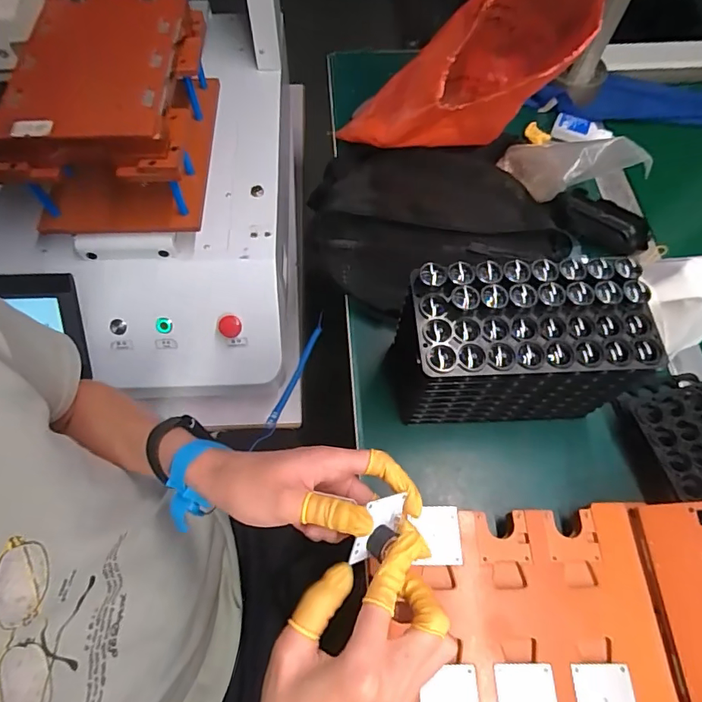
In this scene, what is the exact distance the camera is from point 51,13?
1.757 feet

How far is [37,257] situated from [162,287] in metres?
0.162

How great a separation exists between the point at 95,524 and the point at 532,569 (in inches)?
13.69

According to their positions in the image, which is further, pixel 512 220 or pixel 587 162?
pixel 512 220

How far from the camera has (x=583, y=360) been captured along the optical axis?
38.5 centimetres

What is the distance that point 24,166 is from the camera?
46.7cm

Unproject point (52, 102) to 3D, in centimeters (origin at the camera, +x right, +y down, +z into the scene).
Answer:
(-30.7, -25.6, 48.0)

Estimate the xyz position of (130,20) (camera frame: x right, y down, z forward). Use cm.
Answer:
(-24.3, -36.3, 51.5)

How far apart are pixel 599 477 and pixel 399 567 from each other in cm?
27.9

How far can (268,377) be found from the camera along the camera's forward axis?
0.647m

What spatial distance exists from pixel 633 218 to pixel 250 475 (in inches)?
21.55

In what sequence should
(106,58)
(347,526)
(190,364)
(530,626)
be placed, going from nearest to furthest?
(347,526) < (530,626) < (106,58) < (190,364)

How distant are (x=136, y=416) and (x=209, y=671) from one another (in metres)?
0.298

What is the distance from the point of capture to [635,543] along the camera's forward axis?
0.416 meters

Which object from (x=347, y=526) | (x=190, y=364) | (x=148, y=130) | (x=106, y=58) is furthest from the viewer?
(x=190, y=364)

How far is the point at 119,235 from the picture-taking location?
56.8 centimetres

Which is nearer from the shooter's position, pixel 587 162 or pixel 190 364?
pixel 587 162

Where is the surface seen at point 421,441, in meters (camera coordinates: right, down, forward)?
(0.072, 0.092, 0.491)

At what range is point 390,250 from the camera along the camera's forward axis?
56.8 centimetres

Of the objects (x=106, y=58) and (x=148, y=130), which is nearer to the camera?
(x=148, y=130)

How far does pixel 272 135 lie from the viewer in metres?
0.717

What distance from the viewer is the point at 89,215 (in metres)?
0.557

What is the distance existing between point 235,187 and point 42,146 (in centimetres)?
24.1
